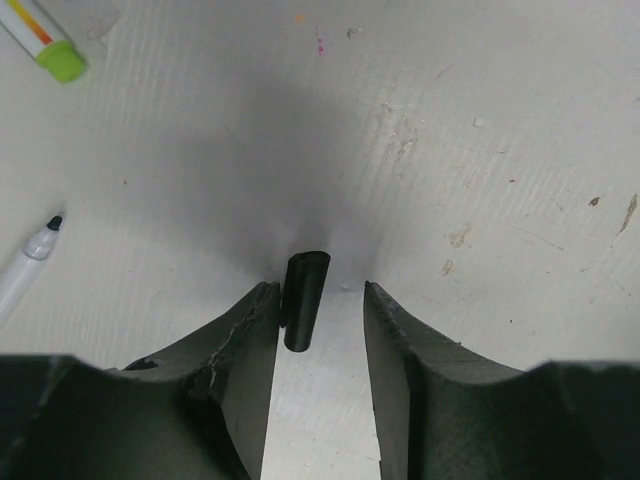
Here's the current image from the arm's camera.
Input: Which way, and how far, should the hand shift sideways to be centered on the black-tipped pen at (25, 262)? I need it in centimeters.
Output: left: 10.3
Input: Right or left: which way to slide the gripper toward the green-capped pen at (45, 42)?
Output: left
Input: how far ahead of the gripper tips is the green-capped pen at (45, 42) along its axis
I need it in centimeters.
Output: 2.8
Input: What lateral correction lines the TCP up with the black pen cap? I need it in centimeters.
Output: left: 0.6
